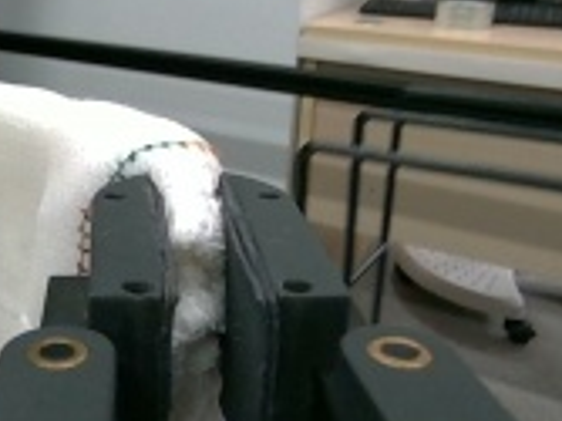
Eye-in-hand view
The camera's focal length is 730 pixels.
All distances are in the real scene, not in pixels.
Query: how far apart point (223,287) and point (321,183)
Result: I get 150.4 cm.
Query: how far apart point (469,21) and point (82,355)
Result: I get 151.0 cm.
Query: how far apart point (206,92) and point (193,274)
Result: I get 150.9 cm.
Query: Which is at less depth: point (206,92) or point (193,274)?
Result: Point (193,274) sits closer.
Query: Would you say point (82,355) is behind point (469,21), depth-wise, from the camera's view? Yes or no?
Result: No.
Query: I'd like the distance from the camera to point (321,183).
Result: Roughly 159.6 cm from the viewpoint.
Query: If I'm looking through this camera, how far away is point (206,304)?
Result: Estimated at 9.5 cm.
